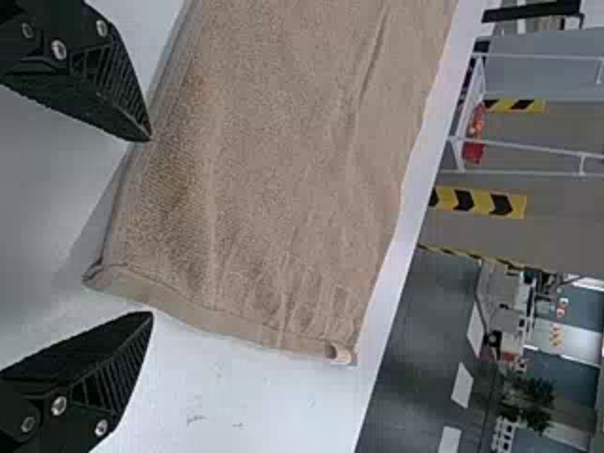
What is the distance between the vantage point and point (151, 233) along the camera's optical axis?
210mm

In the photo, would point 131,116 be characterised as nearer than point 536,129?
Yes

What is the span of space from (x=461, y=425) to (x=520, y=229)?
19.138 feet

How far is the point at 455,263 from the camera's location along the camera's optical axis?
4700 millimetres

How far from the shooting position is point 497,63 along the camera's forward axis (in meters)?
2.352

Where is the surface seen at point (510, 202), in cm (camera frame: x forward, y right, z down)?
(208.4, 107.0, -12.2)

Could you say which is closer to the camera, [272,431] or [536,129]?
[272,431]

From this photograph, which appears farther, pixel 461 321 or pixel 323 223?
pixel 461 321

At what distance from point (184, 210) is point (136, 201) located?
2.6cm

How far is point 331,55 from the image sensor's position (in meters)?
0.321

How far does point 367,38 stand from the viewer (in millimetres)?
360

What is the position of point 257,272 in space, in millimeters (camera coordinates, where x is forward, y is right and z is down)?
(281, -30, 32)

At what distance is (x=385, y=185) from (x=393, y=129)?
61 millimetres

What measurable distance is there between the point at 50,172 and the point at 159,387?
0.435ft

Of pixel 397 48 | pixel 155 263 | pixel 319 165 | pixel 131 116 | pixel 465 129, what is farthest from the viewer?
pixel 465 129

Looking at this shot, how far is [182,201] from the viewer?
0.219 meters

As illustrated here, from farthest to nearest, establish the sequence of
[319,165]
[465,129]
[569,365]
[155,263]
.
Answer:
1. [569,365]
2. [465,129]
3. [319,165]
4. [155,263]

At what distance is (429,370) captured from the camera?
4.369 meters

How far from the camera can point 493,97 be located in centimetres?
240.8

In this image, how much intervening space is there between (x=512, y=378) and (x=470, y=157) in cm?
1251.9

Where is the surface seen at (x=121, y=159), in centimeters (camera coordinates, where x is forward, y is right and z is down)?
(19.8, -8.7, -3.2)

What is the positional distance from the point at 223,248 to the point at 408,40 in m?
0.326

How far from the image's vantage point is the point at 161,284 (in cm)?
21.7
